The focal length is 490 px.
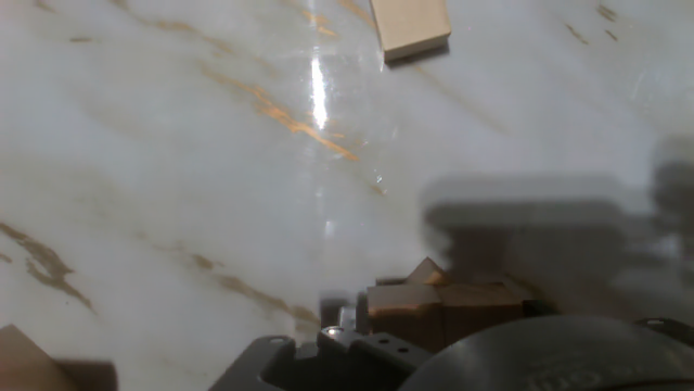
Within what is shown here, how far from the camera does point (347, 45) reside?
0.25m

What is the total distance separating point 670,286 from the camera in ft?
0.83

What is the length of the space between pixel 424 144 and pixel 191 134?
12.0 cm

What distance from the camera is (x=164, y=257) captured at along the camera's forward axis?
10.22 inches

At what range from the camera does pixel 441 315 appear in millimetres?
196

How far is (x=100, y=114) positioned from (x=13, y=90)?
47mm

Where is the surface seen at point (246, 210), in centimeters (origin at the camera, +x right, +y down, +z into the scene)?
(-5.6, 0.7, 25.6)

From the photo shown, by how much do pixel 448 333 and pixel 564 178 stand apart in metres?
0.11

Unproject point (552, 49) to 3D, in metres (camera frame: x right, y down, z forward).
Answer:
(0.099, -0.074, 0.246)

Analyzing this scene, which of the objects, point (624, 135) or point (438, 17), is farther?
point (624, 135)

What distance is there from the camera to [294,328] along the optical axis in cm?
26.1

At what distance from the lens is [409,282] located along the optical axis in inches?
9.85

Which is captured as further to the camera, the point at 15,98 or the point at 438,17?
the point at 15,98

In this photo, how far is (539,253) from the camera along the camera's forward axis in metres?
0.25

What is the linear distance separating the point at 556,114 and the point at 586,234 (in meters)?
0.06

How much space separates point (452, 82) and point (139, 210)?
0.574 feet

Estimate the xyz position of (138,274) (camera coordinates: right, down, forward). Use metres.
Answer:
(-0.114, 0.040, 0.261)

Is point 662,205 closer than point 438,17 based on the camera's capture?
No

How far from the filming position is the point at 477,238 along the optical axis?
254 millimetres

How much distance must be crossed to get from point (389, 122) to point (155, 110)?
12.1cm

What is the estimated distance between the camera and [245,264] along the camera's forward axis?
259mm
